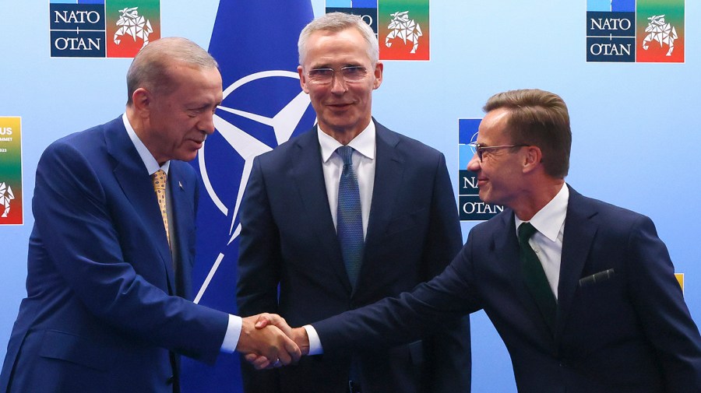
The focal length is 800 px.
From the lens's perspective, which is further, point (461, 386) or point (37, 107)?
point (37, 107)

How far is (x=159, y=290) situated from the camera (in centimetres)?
226

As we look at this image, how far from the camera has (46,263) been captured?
219 centimetres

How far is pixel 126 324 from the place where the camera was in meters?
2.18

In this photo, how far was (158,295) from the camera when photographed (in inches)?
88.6

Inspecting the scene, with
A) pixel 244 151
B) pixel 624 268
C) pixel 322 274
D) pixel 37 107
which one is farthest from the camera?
pixel 37 107

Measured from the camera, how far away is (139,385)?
220 centimetres

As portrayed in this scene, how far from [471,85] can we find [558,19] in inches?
23.5

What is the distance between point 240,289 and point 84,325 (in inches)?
20.4

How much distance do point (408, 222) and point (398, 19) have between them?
6.52 feet

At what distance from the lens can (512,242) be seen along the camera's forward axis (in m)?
2.28

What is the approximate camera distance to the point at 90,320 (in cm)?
217

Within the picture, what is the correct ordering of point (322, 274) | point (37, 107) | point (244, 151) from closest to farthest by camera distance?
point (322, 274)
point (244, 151)
point (37, 107)

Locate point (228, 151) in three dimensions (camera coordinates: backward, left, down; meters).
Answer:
(-3.06, 0.46, -0.17)

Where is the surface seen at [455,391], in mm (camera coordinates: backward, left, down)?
(-2461, -321, 596)

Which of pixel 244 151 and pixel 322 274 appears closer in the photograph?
pixel 322 274

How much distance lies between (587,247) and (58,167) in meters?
1.42

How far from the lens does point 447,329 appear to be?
8.38ft

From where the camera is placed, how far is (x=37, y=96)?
396 centimetres

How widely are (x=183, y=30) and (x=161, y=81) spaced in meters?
1.80

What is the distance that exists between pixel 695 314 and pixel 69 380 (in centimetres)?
344

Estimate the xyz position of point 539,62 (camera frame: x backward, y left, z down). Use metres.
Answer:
(-4.21, -0.99, -0.70)

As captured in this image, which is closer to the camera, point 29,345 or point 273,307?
point 29,345
